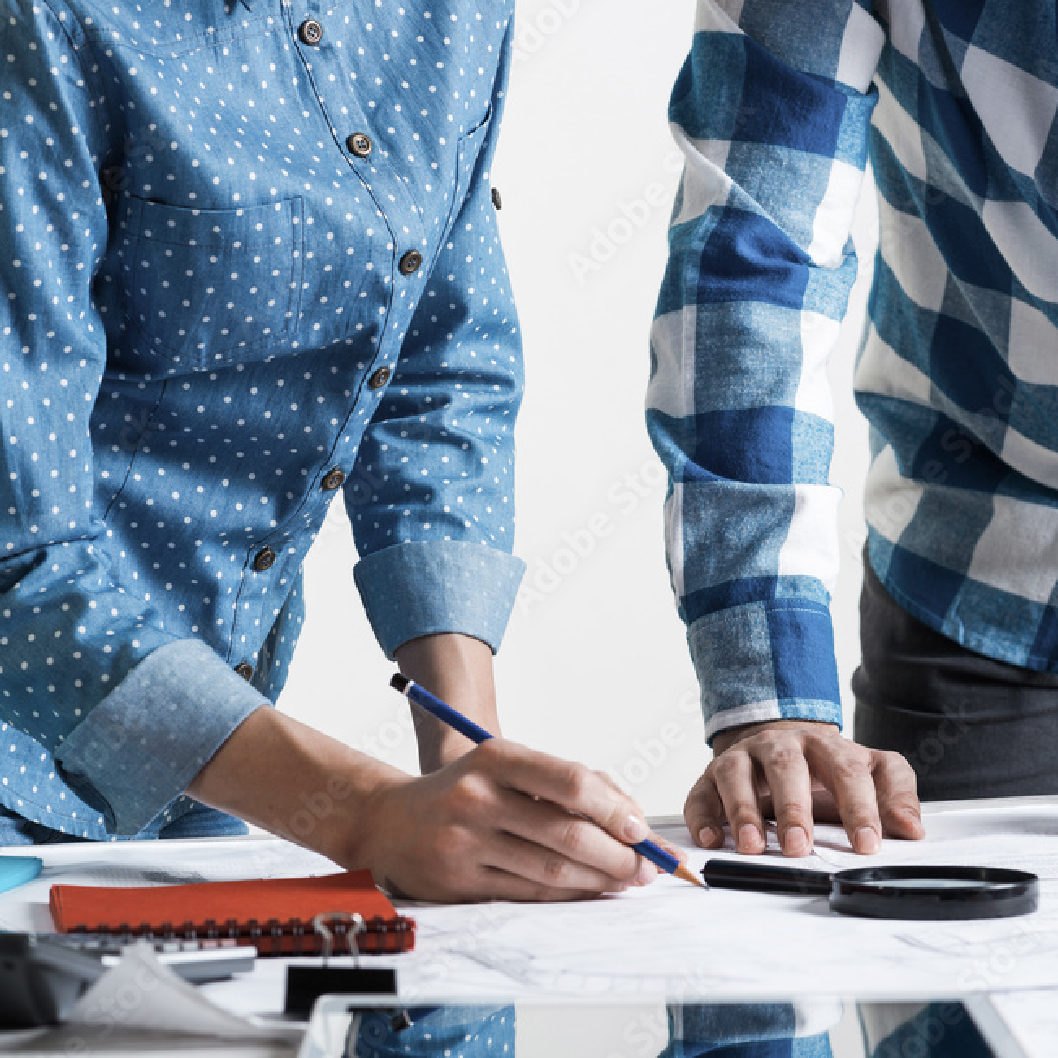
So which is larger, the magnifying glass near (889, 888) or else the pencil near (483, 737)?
The pencil is the larger one.

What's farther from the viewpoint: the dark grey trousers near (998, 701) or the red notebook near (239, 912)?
That's the dark grey trousers.

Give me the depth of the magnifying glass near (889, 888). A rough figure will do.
Its depth is about 1.1 metres.

